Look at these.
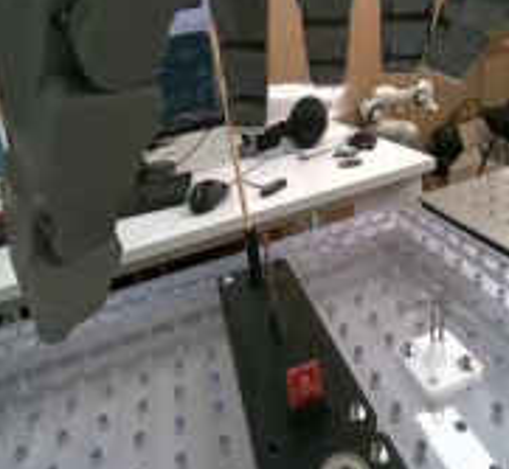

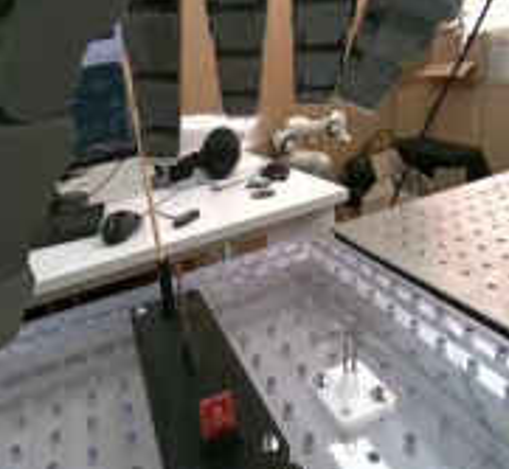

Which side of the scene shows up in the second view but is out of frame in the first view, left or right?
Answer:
right
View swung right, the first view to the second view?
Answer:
yes
